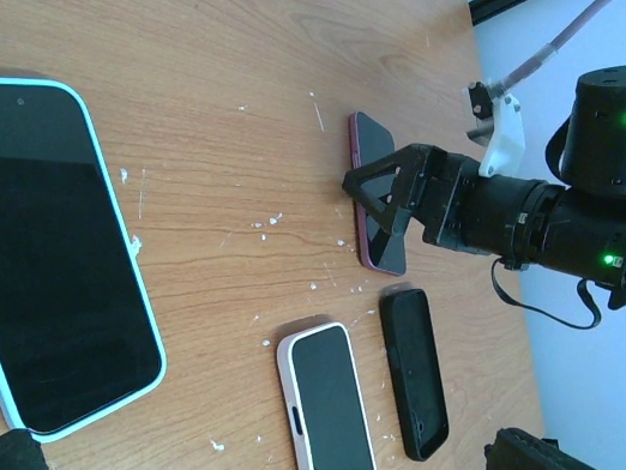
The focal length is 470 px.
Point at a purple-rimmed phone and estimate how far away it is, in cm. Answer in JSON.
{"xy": [383, 254], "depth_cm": 41.2}
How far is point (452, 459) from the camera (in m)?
0.486
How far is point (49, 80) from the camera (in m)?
0.211
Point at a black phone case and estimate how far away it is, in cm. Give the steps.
Position in the image: (407, 321)
Edge pixels: (401, 291), (429, 456)
Size in pixels = √((429 - 401)² + (456 - 291)²) = 167 px
Actual size ≈ 15.7 cm
Distance from the camera = focal length × actual size / size in pixels = 470 × 15.7 / 167 = 44.2 cm
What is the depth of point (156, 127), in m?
0.266
